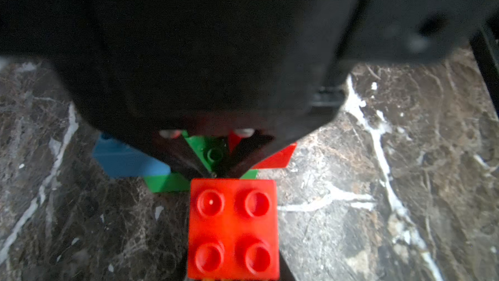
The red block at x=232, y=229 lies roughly 3.9 centimetres from the fingertips.
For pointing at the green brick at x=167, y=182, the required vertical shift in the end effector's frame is up.
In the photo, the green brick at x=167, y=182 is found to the left of the gripper.
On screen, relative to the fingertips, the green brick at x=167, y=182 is higher.
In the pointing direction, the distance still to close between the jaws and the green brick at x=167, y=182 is 2.5 centimetres.
